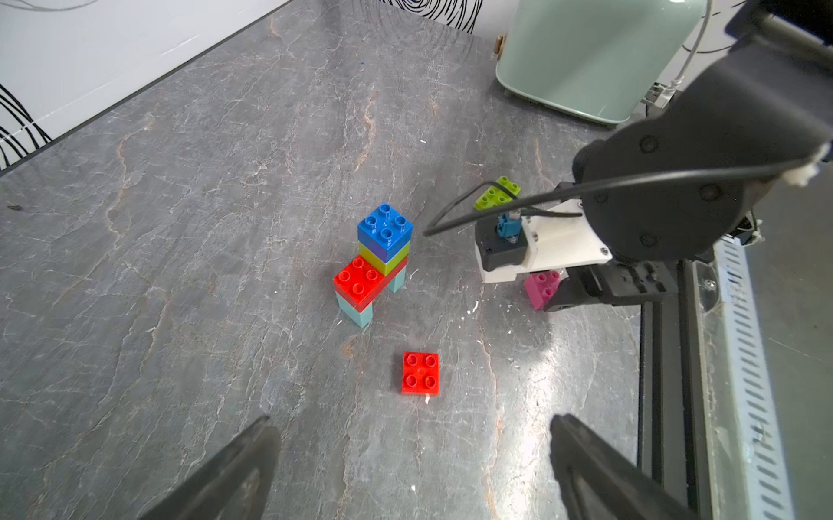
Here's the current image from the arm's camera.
> A scan reads the image's pixels row by row starting from the top. Which does it reach first, the loose red brick at (419, 373) or the lime brick at (495, 193)?
the lime brick
> Would an arrow drawn from the gripper pointing toward the lime brick at (495, 193) aim to the left or right?
right
> Which direction, right or left, do you sweep the lime brick at (495, 193) to get it farther from the gripper, as the camera sees it?
right
